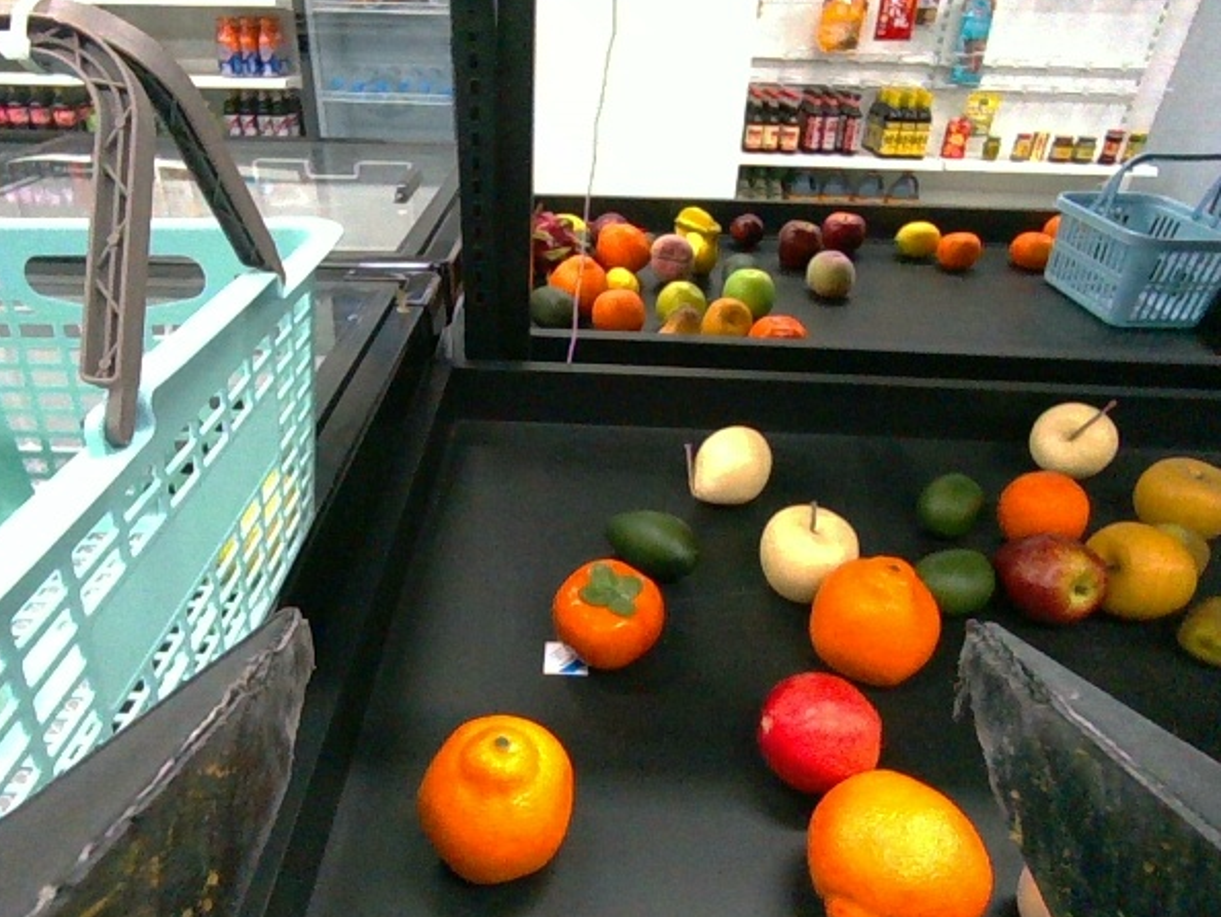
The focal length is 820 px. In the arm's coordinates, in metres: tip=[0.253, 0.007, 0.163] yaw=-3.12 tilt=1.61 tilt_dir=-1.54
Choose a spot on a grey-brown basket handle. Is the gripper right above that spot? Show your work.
Grey-brown basket handle: at (136, 83)
Spot straight below the gripper: below the picture
Offset right in the picture: about -0.142 m
Offset up in the picture: about 0.195 m
Picture right, in the arm's axes = (cos(yaw), sin(yaw)) = (cos(-3.12), sin(-3.12)) = (-1.000, -0.022)
Picture up, in the arm's axes = (-sin(yaw), cos(yaw)) = (0.022, -1.000)
Move = offset right * picture right + offset up * picture up = -0.142 * (-1.000, -0.022) + 0.195 * (0.022, -1.000) = (0.146, -0.192) m
New position = tip + move = (0.253, 0.007) + (0.146, -0.192) = (0.399, -0.185) m
Length of the move = sqrt(0.146^2 + (-0.192)^2) = 0.241 m
Lined up (within 0.02 m)? 0.241 >= 0.02, so no
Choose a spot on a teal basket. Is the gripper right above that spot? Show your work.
Teal basket: at (85, 570)
Spot straight below the gripper: below the picture
Offset right in the picture: about -0.157 m
Offset up in the picture: about 0.132 m
Picture right, in the arm's axes = (cos(yaw), sin(yaw)) = (cos(-3.12), sin(-3.12)) = (-1.000, -0.022)
Picture up, in the arm's axes = (-sin(yaw), cos(yaw)) = (0.022, -1.000)
Move = offset right * picture right + offset up * picture up = -0.157 * (-1.000, -0.022) + 0.132 * (0.022, -1.000) = (0.160, -0.129) m
New position = tip + move = (0.253, 0.007) + (0.160, -0.129) = (0.413, -0.122) m
Length of the move = sqrt(0.160^2 + (-0.129)^2) = 0.206 m
Lined up (within 0.02 m)? 0.206 >= 0.02, so no
